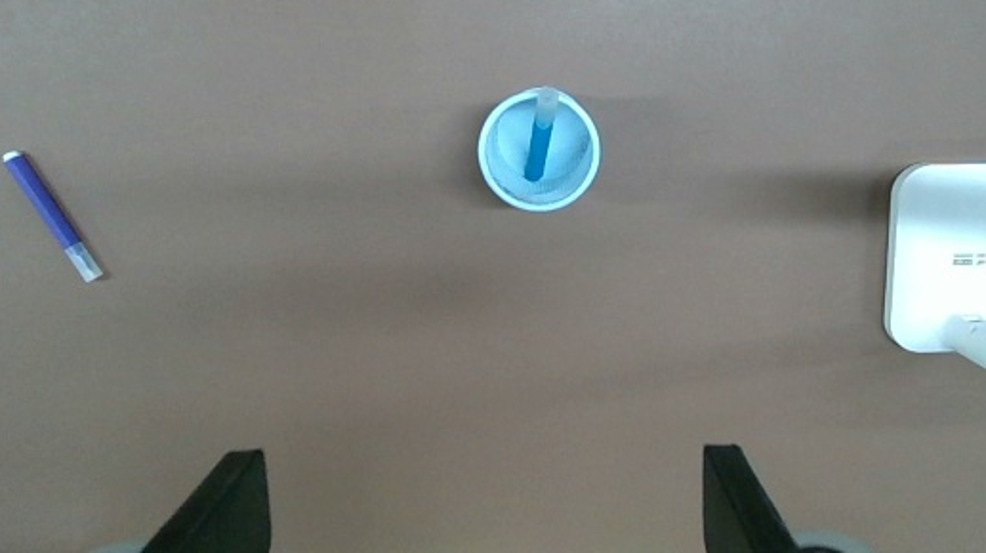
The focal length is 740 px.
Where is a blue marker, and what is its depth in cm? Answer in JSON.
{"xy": [20, 166], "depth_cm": 64.5}
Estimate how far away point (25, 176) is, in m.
0.647
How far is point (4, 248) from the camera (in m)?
0.671
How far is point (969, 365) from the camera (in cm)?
66.5
